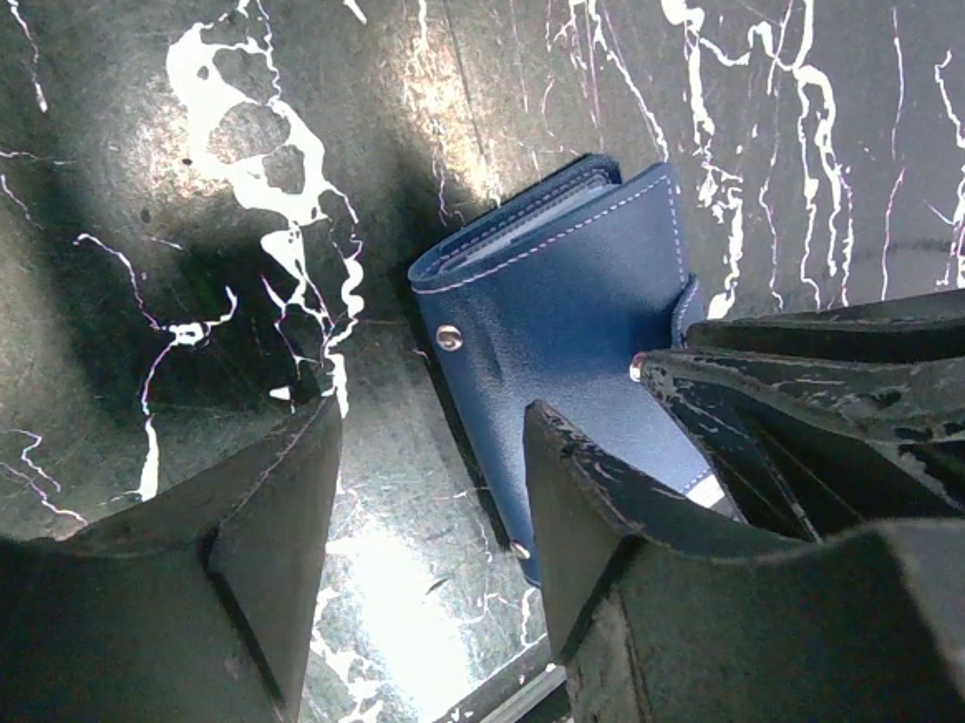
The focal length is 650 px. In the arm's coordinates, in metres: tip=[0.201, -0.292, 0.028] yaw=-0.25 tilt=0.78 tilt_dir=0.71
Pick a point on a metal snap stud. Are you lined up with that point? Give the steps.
Metal snap stud: at (446, 337)
Going straight down, the gripper lands at: (393, 391)
Offset right in the picture ≈ 0.007 m
Offset up in the picture ≈ 0.016 m
Picture right, in the arm's axes = (cos(yaw), sin(yaw)) = (cos(-0.25), sin(-0.25)) = (0.969, -0.247)
Picture up, in the arm's axes = (-sin(yaw), cos(yaw)) = (0.247, 0.969)
Move = offset right × picture right + offset up × picture up = 0.007 × (0.969, -0.247) + 0.016 × (0.247, 0.969) = (0.011, 0.014) m
New position = tip + move = (0.201, -0.292) + (0.011, 0.014) = (0.212, -0.278) m
Length of the move = √(0.011² + 0.014²) = 0.018 m
Lined up (within 0.02 m)? 0.018 < 0.02, so yes
